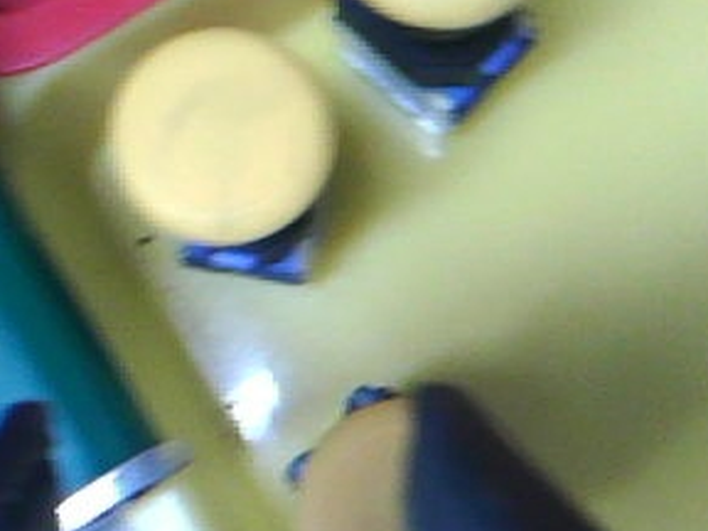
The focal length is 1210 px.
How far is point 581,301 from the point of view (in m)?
0.275

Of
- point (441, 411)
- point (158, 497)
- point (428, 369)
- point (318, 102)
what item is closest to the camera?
point (441, 411)

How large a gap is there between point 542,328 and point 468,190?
34 millimetres

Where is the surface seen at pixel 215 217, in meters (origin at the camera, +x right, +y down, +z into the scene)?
(-0.023, -0.008, 0.202)

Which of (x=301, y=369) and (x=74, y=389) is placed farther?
(x=301, y=369)

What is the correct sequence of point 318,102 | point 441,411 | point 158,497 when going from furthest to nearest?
point 158,497, point 318,102, point 441,411

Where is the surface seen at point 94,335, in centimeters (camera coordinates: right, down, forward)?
(-4.7, 1.3, 21.6)

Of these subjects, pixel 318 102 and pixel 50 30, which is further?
pixel 50 30

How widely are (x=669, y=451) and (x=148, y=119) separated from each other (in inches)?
5.38

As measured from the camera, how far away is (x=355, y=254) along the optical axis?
277 mm

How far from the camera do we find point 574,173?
27.9cm

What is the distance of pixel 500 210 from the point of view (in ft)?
0.911

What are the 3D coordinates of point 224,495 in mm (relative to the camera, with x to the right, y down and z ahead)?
(-27, 48, 257)

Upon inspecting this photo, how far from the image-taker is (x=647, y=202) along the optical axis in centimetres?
27.8

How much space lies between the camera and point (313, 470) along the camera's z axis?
19.7cm

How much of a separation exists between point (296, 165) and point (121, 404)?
0.169 ft

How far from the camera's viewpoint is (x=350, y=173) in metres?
0.279

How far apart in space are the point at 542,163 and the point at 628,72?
2.9 centimetres

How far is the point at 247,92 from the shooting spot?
204 millimetres

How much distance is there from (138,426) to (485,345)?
9.2 cm

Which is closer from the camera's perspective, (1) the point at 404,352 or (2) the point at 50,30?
(2) the point at 50,30

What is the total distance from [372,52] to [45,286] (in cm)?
9.3

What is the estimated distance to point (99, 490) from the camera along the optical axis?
7.96 inches
